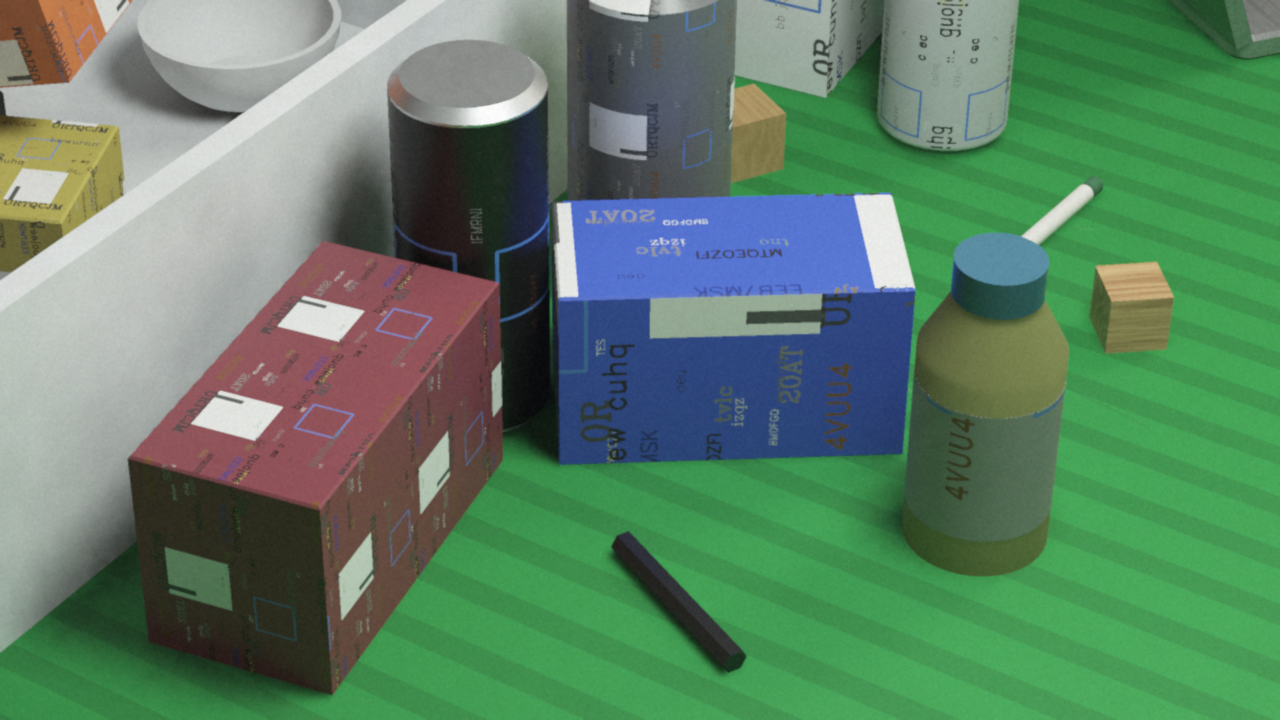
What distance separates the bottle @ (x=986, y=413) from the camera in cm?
92 cm
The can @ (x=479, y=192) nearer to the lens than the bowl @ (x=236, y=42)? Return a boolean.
True
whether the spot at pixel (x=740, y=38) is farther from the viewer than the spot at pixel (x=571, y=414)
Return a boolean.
True
